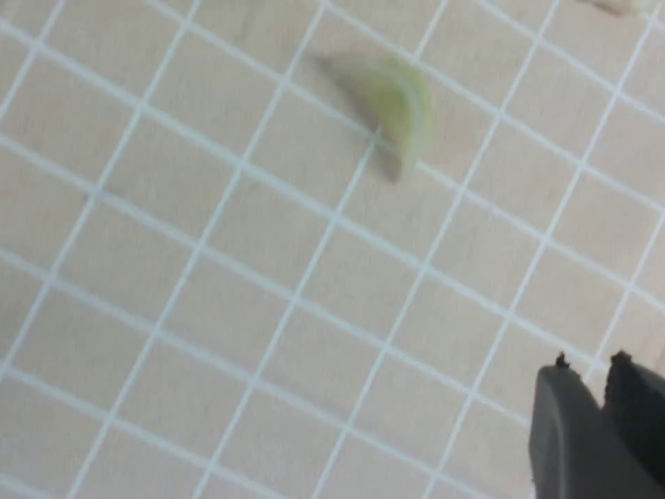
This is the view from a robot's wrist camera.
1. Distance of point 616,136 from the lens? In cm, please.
About 31.4 centimetres.
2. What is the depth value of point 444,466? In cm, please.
About 29.5 centimetres.
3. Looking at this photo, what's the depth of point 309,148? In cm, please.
About 29.0 centimetres.
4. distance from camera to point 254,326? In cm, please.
About 28.4 centimetres.
